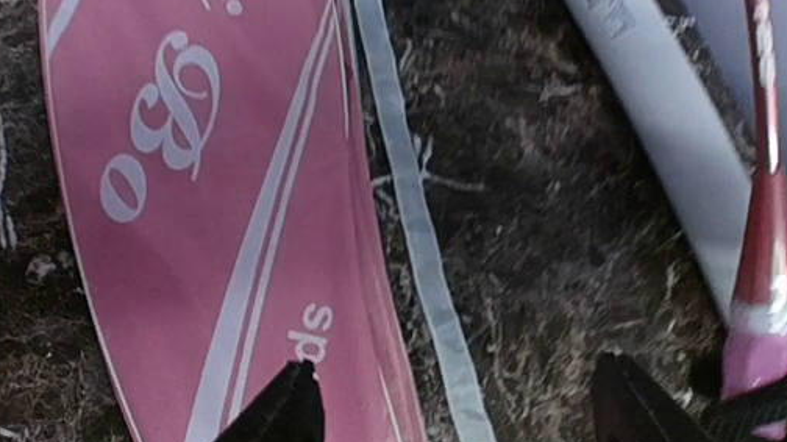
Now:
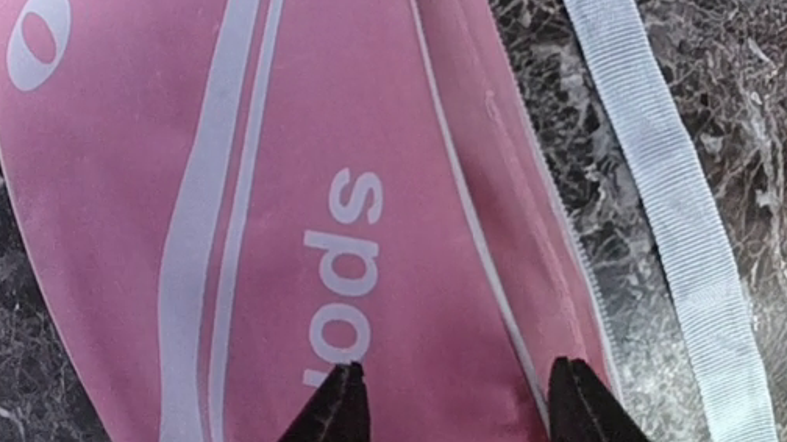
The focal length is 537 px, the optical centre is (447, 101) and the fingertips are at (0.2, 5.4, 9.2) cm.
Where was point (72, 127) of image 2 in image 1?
[148, 255]
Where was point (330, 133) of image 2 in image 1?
[306, 284]
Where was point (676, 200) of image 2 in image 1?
[449, 343]
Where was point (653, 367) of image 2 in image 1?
[435, 422]
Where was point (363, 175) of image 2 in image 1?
[322, 307]
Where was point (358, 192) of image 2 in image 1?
[319, 315]
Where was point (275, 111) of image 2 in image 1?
[277, 271]
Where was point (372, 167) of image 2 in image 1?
[327, 304]
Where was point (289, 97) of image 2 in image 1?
[286, 264]
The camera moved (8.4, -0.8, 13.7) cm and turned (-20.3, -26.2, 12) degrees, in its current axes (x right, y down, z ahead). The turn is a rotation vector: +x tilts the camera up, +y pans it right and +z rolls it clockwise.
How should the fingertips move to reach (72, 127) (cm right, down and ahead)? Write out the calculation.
Same point in image 1: (148, 255)
Lens distortion: significant, but it mostly cancels in the depth
Corrected for the turn = (148, 255) rotated by (20.3, 26.2, -12) degrees = (439, 78)
Disparity in x = 439 - 72 = 367 px
Pixels from centre = 439 - 447 = -8 px
Depth = (focal length * move right - pixels from centre * move ahead) / disparity = (537 * 8.4 - (-8) * 13.7) / 367 = (4510.8 - (-109.6)) / 367 = 4620.4 / 367 = 12.6 cm
Right of the camera: about -10.6 cm
Down from the camera: about 0.7 cm
Offset = (right, down, depth) - fingertips = (-10.6, 0.7, 12.6) - (0.2, 5.4, 9.2) = (-10.8, -4.7, 3.4) cm
Between the fingers? no
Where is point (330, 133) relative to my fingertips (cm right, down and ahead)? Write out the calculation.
Same point in image 1: (306, 284)
Lens distortion: small
Corrected for the turn = (306, 284) rotated by (20.3, 26.2, -12) degrees = (577, 83)
Disparity in x = 577 - 330 = 247 px
Pixels from centre = 577 - 447 = 130 px
Depth = (focal length * move right - pixels from centre * move ahead) / disparity = (537 * 8.4 - 130 * 13.7) / 247 = (4510.8 - 1781) / 247 = 2729.8 / 247 = 11.1 cm
Right of the camera = (x - centre x) * depth / focal length = (330 - 447) * 11.1 / 537 = -2.4 cm
Down from the camera = (y - centre y) * depth / focal length = (133 - 101) * 11.1 / 537 = 0.7 cm
Offset = (right, down, depth) - fingertips = (-2.4, 0.7, 11.1) - (0.2, 5.4, 9.2) = (-2.6, -4.7, 1.9) cm
Between the fingers? no
